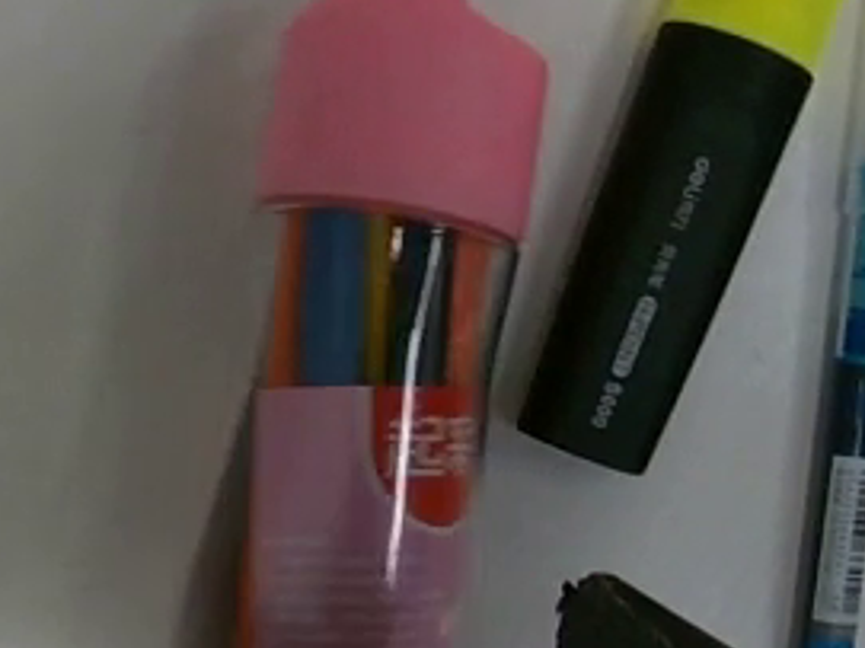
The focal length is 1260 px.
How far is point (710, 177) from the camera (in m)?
0.205
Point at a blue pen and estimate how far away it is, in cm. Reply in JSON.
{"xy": [860, 349], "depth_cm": 21.7}
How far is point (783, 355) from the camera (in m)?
0.223
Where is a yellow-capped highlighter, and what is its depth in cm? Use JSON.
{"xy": [691, 158], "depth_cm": 20.4}
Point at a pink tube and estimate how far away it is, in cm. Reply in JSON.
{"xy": [371, 509], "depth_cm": 17.8}
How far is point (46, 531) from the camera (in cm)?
21.5
